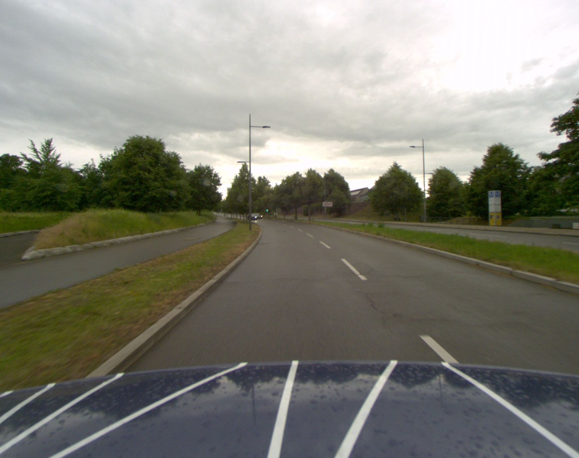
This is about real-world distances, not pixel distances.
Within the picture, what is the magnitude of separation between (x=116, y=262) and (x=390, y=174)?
141 ft

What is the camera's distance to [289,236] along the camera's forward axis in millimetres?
20469

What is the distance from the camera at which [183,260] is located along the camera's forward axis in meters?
9.80

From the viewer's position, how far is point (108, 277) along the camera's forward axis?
24.1 feet

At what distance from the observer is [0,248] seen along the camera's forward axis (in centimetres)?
1390

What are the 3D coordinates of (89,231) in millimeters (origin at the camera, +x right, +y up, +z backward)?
(-8667, -84, -12904)

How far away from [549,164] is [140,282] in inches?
1179

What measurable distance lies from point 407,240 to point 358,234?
6.01 meters

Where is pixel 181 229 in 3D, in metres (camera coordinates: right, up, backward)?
(-8.38, -0.05, -23.05)

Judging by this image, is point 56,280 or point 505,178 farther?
point 505,178

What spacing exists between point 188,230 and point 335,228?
41.6 feet

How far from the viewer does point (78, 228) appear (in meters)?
12.7

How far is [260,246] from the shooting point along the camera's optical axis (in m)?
14.9

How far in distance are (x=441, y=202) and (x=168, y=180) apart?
39821 millimetres

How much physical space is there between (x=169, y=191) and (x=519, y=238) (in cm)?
2382

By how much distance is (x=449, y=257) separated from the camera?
357 inches

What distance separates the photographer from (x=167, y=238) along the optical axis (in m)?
17.5

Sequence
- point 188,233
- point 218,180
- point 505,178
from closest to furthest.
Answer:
point 188,233, point 505,178, point 218,180

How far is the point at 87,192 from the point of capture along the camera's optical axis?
131ft

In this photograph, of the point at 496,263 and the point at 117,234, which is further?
the point at 117,234

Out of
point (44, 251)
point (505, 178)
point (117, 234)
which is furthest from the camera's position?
point (505, 178)

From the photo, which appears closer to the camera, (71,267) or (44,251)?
(71,267)

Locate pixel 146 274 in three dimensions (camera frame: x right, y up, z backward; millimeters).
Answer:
(-3708, -1155, -7730)
